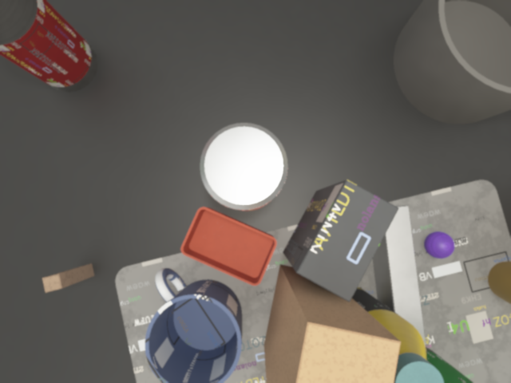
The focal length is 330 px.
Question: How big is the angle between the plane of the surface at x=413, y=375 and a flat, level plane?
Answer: 0°

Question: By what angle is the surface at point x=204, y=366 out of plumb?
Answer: 2°

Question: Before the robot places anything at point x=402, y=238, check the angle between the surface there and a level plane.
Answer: 0°

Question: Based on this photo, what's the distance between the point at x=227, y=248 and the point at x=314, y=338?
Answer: 20.0cm

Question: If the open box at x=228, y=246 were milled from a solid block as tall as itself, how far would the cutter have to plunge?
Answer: 3.0cm

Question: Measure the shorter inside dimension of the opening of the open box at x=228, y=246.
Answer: 4.7cm

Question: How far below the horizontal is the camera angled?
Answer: 86°

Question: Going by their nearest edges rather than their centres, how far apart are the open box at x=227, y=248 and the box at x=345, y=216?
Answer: 1.2cm

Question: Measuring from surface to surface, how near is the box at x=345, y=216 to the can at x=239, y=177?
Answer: 3.8cm

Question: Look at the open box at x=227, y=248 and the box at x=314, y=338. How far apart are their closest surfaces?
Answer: 1.4cm

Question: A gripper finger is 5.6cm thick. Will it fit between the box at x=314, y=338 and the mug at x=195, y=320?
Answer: no

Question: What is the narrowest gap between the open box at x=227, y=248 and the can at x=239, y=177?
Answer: 1.1cm

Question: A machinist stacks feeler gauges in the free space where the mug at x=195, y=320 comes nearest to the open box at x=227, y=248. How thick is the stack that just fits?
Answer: 1.6cm

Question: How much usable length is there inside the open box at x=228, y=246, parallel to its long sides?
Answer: 8.2cm

